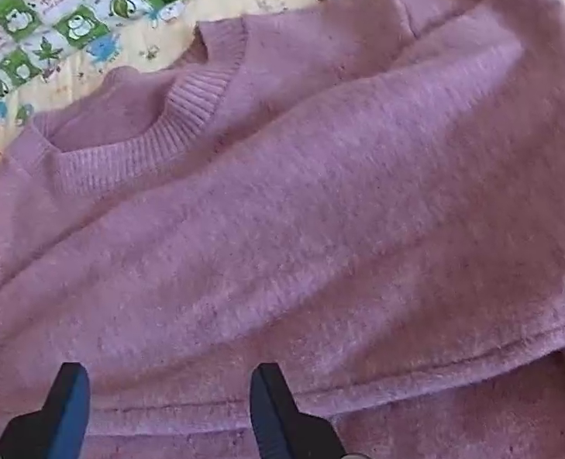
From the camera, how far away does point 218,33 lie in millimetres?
277

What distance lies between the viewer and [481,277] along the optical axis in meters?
0.169

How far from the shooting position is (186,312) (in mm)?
220

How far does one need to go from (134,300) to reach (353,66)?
0.163m

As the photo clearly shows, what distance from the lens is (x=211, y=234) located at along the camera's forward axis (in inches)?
9.22

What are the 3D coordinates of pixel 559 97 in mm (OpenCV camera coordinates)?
(117, -54, 168)

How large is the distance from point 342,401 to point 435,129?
11.7cm

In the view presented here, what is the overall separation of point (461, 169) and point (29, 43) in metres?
0.342

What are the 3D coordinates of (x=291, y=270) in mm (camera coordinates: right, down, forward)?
(4, 18, 216)

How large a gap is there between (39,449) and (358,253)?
6.13 inches

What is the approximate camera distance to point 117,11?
1.071 ft

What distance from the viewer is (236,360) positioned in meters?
0.202

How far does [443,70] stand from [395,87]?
2.4cm

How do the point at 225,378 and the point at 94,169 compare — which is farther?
the point at 94,169

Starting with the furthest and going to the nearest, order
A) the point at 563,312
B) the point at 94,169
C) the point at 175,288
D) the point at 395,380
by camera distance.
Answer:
1. the point at 94,169
2. the point at 175,288
3. the point at 395,380
4. the point at 563,312

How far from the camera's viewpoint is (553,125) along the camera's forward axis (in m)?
0.165

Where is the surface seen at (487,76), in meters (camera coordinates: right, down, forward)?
(0.092, -0.066, 0.188)

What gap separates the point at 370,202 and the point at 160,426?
5.34 inches

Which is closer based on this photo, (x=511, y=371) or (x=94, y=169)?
(x=511, y=371)

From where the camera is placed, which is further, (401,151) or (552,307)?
(401,151)

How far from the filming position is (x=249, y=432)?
19.9 cm

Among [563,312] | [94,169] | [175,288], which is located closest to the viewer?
[563,312]

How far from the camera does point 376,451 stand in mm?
171
